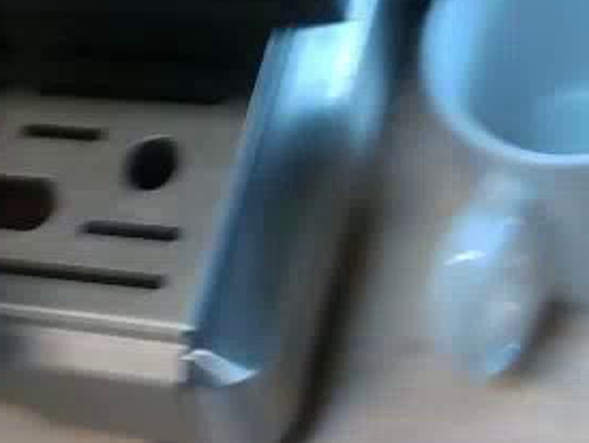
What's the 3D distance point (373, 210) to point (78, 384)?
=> 12.0 centimetres
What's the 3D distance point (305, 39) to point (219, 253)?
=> 7.9 centimetres
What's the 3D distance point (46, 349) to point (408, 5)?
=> 17.9 centimetres
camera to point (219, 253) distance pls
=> 39.3 centimetres
